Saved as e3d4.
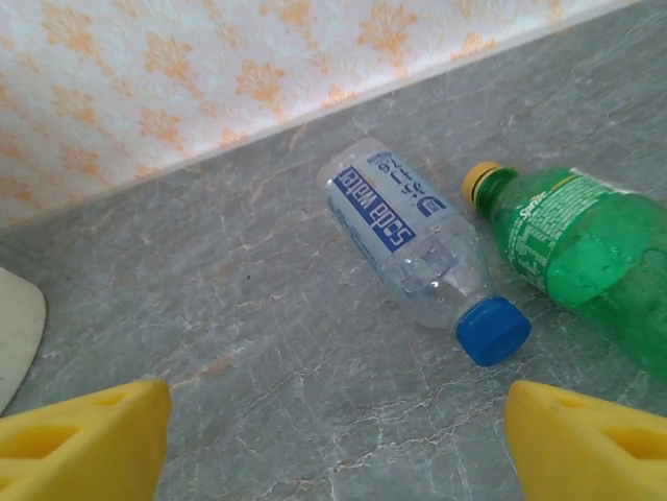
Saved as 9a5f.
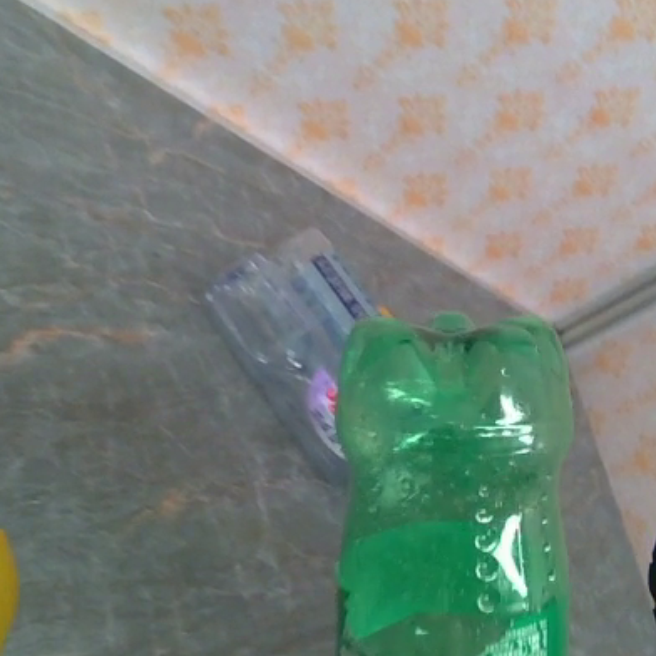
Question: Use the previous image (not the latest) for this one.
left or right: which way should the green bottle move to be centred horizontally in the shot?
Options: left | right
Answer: left

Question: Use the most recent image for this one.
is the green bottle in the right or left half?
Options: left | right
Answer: right

